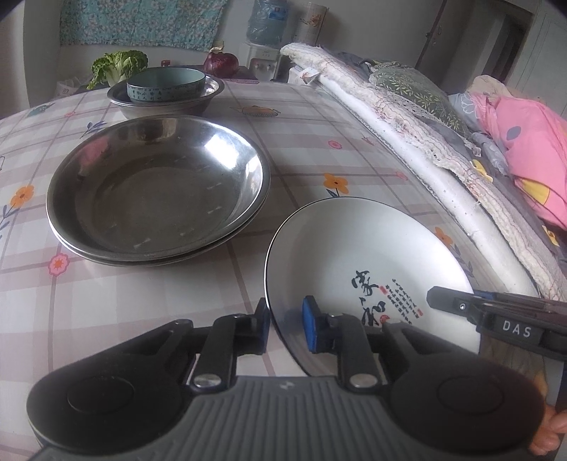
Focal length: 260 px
pixel (266, 40) distance to camera - 148.4 centimetres
pixel (102, 159) distance to camera - 20.6 centimetres
distance from camera to pixel (370, 263) - 20.2 centimetres
pixel (95, 96) distance from lens - 34.3 centimetres
estimated depth of pixel (276, 227) - 22.8 centimetres
closer to camera (pixel (510, 195) vs pixel (259, 23)) - pixel (510, 195)
direct distance pixel (266, 40)–pixel (370, 263) - 194.7 centimetres
